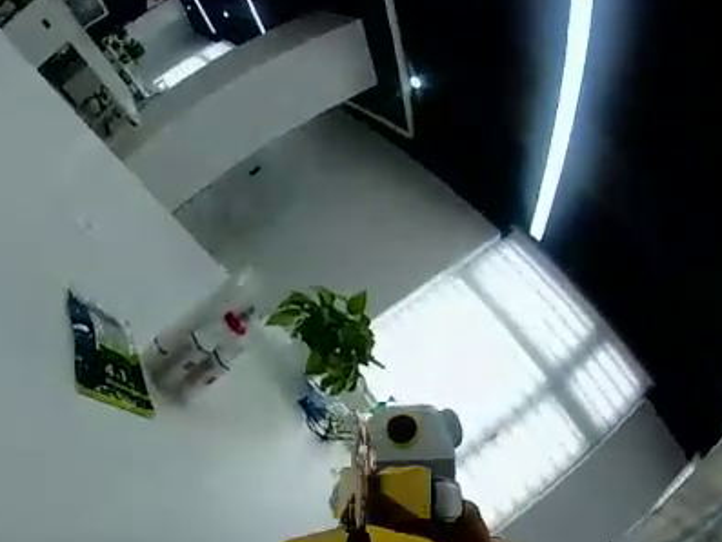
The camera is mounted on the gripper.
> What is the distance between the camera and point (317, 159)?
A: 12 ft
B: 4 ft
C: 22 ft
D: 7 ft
A
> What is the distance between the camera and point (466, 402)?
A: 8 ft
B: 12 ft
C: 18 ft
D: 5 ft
A
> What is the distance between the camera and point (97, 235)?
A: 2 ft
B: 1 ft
A
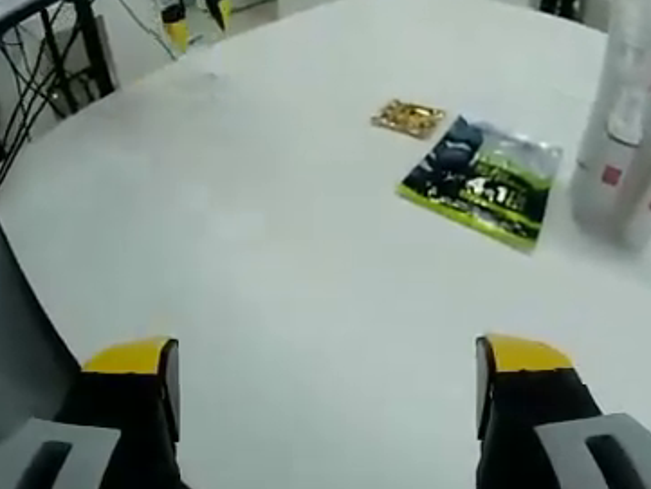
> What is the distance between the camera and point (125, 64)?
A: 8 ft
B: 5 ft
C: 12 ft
B
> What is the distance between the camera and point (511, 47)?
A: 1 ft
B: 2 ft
B
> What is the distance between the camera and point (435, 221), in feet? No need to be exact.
1 ft
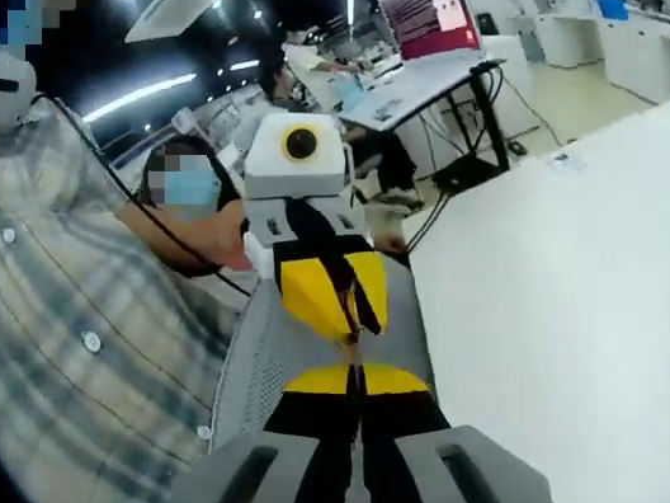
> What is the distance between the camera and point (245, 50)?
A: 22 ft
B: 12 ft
B
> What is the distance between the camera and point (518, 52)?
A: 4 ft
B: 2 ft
A
